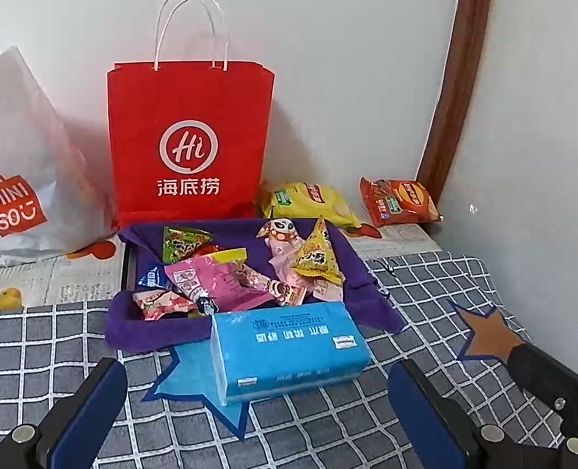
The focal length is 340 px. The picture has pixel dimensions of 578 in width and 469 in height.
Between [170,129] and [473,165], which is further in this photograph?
[473,165]

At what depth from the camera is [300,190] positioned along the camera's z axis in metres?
0.642

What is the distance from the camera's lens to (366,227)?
26.84 inches

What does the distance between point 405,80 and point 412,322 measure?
0.522 m

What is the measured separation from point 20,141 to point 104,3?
27.6 centimetres

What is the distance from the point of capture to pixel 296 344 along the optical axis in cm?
33.1

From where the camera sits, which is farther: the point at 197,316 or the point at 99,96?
the point at 99,96

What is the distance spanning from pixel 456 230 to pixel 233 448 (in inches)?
28.14

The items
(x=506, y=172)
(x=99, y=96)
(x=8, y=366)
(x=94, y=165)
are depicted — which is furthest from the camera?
(x=506, y=172)

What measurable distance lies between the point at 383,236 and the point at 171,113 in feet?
1.472

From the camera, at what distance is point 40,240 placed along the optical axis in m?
0.409

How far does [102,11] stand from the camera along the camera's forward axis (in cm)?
40.5

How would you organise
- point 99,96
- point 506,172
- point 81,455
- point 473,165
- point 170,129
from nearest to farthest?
point 81,455
point 170,129
point 99,96
point 506,172
point 473,165

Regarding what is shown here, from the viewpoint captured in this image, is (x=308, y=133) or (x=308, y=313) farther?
(x=308, y=133)

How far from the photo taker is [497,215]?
0.652m

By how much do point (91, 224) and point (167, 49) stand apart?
315 mm

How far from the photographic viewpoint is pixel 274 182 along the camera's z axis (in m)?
0.652

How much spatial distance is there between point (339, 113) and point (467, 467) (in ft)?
2.251

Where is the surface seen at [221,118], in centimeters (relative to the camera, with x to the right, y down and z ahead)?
(-9.2, -16.5, 45.8)

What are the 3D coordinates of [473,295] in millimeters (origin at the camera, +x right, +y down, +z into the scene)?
(338, 102, 548)

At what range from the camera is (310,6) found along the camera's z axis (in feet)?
1.721

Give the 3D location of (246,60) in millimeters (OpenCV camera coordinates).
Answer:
(-68, -312, 548)

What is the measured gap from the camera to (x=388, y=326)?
1.463 ft
